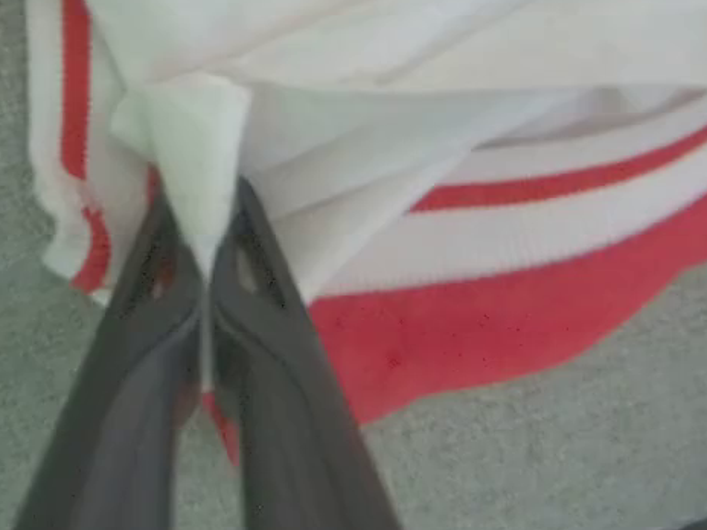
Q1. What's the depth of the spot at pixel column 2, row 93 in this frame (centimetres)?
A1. 8.6cm

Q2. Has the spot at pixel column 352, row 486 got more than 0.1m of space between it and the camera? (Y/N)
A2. N

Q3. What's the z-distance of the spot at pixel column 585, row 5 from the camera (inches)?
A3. 4.1in

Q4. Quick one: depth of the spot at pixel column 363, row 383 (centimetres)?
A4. 11.5cm

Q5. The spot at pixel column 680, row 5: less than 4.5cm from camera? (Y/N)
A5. N

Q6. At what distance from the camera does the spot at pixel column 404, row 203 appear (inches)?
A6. 4.0in

